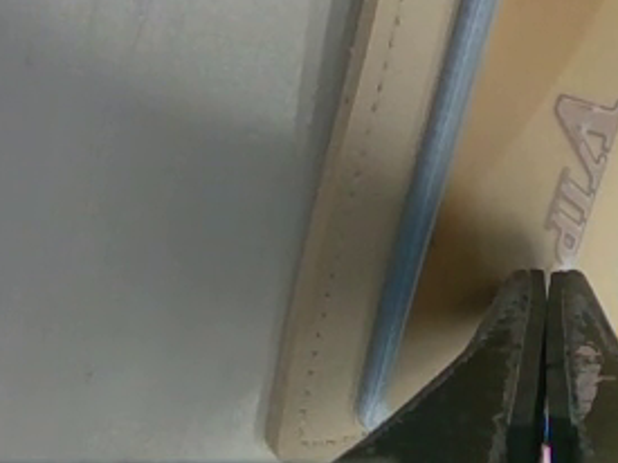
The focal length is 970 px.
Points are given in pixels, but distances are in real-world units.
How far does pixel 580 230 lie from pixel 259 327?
0.171 feet

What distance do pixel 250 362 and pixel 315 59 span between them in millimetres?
41

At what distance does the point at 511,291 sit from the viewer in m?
0.130

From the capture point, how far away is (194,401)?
133mm

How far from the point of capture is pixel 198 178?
0.122 m

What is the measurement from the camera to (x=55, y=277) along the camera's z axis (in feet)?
0.388

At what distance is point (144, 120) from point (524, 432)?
0.056 meters

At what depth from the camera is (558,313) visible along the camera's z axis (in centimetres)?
11.8

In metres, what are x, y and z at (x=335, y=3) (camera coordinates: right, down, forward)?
(0.004, -0.028, 0.121)

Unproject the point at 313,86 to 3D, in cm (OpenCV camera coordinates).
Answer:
(0.1, -1.8, 12.4)

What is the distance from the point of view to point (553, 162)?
140mm

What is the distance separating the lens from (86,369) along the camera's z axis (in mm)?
124

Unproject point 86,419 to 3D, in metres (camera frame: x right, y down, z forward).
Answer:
(-0.025, 0.022, 0.127)

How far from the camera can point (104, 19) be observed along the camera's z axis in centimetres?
11.0

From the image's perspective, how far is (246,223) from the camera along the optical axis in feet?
0.418
